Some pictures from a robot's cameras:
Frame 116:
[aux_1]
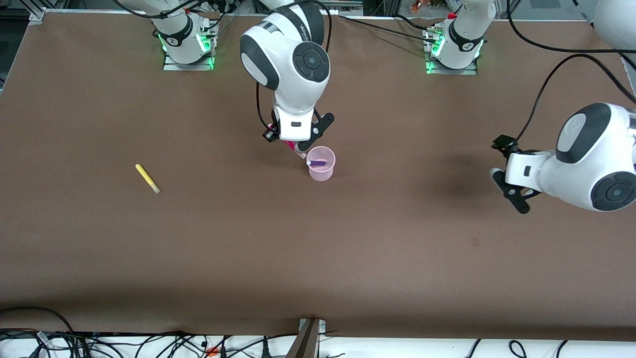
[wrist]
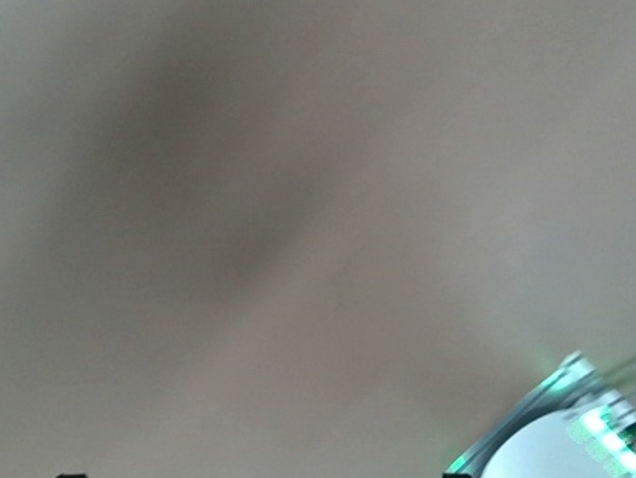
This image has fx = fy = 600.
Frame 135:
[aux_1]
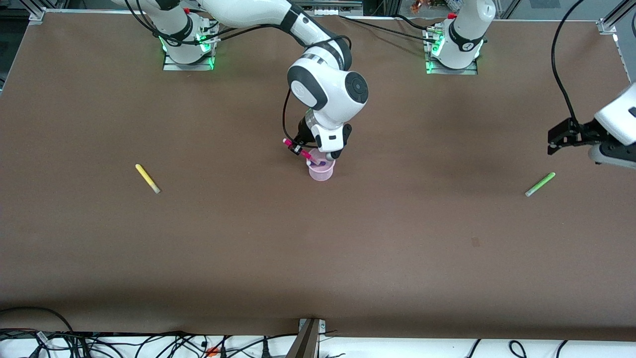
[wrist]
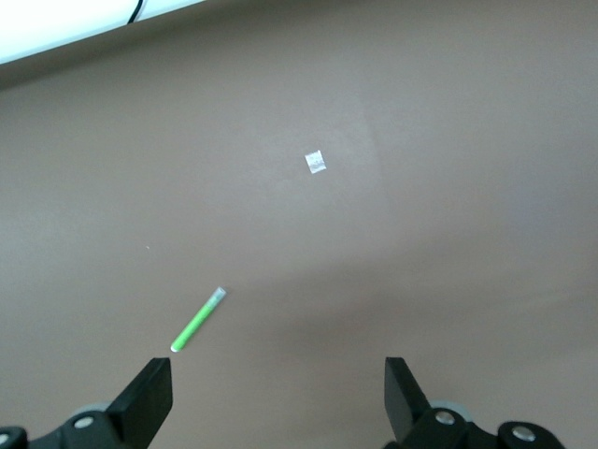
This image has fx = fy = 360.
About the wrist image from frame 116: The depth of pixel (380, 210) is 0.44m.
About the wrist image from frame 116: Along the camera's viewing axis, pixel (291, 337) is 0.47m out.
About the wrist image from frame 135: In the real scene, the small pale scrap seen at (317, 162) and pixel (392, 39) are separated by 0.21m, point to point.
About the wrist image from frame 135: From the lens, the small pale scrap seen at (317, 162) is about 0.55m away.
